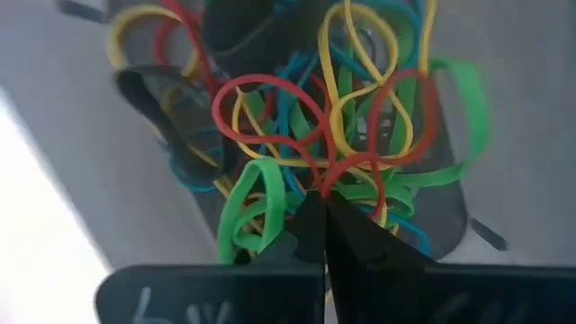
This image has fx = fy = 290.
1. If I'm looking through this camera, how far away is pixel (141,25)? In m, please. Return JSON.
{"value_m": 0.124}
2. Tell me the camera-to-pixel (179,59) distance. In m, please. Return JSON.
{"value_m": 0.125}
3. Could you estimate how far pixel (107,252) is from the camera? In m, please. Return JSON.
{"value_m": 0.155}
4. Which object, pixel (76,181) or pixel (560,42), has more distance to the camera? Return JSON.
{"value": "pixel (76,181)"}
